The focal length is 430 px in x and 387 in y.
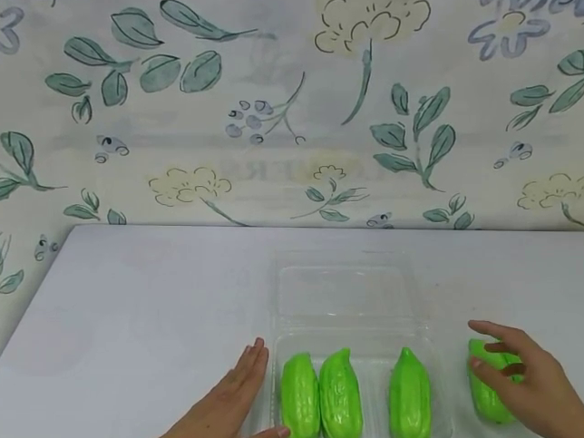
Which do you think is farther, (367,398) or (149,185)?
(149,185)

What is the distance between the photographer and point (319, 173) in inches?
26.73

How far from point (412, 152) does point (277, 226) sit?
0.273 metres

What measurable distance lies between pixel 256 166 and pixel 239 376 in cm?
34.6

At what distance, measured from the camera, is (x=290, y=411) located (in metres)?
0.474

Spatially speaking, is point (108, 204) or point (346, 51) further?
point (108, 204)

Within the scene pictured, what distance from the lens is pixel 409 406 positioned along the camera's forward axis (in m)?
0.476

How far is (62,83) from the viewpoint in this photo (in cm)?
57.6

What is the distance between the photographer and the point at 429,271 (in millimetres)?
699

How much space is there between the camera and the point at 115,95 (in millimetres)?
585

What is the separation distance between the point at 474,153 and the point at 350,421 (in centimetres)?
46.4

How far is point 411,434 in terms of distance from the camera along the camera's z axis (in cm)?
45.8

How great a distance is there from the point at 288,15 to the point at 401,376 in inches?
19.39

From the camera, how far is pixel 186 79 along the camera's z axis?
0.562 meters

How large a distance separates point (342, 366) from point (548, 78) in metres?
0.491

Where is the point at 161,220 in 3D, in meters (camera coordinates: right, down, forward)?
(-0.229, 0.004, 0.765)

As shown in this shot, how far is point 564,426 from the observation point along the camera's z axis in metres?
0.362

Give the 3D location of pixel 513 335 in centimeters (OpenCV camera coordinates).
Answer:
(22.8, 13.3, 43.0)

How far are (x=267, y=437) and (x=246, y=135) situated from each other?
1.425 ft

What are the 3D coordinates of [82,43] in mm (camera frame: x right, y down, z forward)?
(-249, -232, 535)

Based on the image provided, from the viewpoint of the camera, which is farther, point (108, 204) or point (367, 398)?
point (108, 204)
